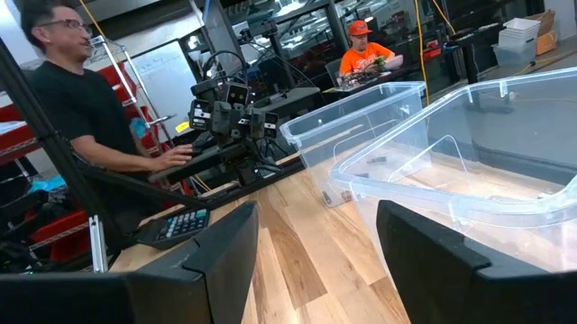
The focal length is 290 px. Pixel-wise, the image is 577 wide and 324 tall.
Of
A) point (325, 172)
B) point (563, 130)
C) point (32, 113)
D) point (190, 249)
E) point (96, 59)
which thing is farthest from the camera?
point (96, 59)

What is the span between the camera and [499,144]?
0.406m

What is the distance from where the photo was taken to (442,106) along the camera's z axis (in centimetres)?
34.7

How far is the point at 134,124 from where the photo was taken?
7.649 ft

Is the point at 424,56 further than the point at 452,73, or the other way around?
the point at 452,73

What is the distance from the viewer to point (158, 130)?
245.2cm

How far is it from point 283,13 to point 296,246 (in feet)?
12.096

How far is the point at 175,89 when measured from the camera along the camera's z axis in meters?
3.160

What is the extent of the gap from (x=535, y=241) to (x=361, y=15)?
3917mm

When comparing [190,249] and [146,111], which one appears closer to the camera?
[190,249]

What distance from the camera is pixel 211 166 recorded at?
3.925 ft

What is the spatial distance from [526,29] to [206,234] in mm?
4208

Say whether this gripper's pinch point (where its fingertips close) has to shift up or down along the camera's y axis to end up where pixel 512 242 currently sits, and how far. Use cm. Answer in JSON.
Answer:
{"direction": "down", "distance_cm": 2.5}

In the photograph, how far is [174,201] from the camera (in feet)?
2.457

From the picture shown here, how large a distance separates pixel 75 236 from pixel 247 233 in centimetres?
276.9

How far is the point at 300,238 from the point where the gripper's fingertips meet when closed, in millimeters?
380

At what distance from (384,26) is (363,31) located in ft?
4.114

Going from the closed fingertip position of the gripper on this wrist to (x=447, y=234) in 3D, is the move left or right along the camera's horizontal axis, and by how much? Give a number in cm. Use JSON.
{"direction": "right", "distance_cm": 3.0}

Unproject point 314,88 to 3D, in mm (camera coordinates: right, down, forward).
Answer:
(92, -331, 1289)

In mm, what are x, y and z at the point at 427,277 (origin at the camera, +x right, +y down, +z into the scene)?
(34, 29, 73)

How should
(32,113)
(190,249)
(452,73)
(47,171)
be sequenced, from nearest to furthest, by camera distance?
(190,249)
(32,113)
(47,171)
(452,73)

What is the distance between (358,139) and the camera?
19.63 inches

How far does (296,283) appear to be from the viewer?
381 mm

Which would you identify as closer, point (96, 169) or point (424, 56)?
point (96, 169)

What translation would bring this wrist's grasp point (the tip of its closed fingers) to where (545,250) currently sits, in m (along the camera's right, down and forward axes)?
(0.121, 0.027, 0.042)

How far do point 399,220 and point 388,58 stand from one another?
2758 millimetres

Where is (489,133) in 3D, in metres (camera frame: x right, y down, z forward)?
(0.268, -0.041, 0.396)
